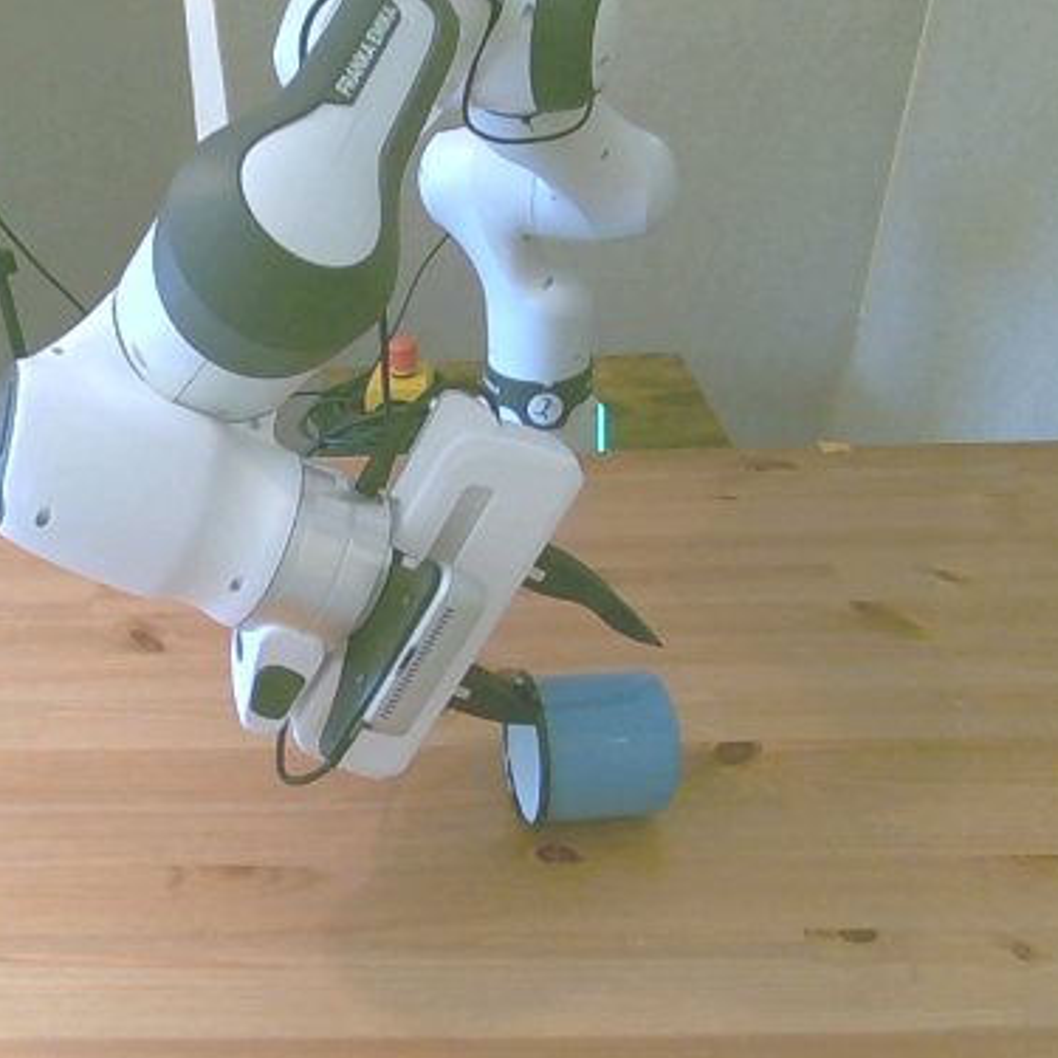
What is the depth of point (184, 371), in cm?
47.1
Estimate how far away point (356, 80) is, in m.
0.484
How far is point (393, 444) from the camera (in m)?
0.500
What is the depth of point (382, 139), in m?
0.474
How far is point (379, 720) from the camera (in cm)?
55.6
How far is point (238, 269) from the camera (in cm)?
41.6
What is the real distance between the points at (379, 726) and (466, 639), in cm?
6.5
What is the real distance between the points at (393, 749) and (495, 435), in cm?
17.6
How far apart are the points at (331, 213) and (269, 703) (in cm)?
22.8
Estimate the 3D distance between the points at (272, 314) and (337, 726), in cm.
22.3
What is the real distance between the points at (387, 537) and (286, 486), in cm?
5.3
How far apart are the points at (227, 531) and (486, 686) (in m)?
0.178
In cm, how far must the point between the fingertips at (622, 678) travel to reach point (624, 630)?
4.1
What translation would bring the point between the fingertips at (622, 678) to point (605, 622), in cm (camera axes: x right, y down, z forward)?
-1.6, -3.3, -3.4
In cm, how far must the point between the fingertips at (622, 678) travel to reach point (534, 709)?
5.4
